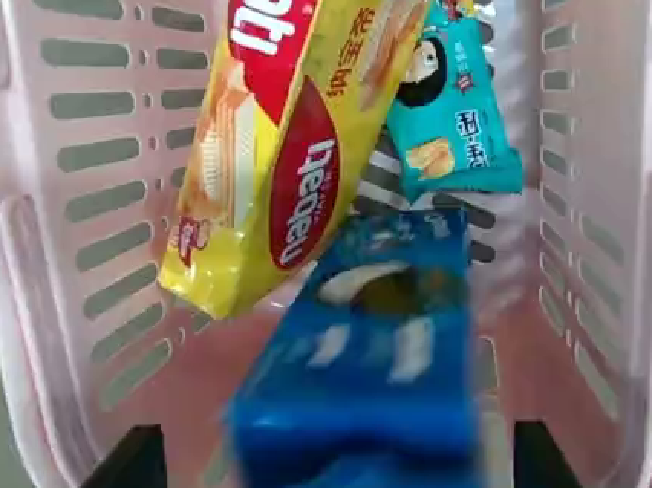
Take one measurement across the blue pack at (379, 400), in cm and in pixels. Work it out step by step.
Actual span ≈ 5.7 cm
Edge pixels: (229, 410), (472, 394)
Span in pixels = √((472 − 229)² + (410 − 394)²) = 244 px
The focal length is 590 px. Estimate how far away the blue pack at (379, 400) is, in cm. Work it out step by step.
Distance from the camera = focal length × actual span ÷ span in pixels = 590 × 5.7 ÷ 244 = 13.8 cm
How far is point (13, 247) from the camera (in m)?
0.17
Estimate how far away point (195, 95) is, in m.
0.27
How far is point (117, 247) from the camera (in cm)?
21.5
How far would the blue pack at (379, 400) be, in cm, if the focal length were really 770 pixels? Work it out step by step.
Distance from the camera = focal length × actual span ÷ span in pixels = 770 × 5.7 ÷ 244 = 18.0 cm
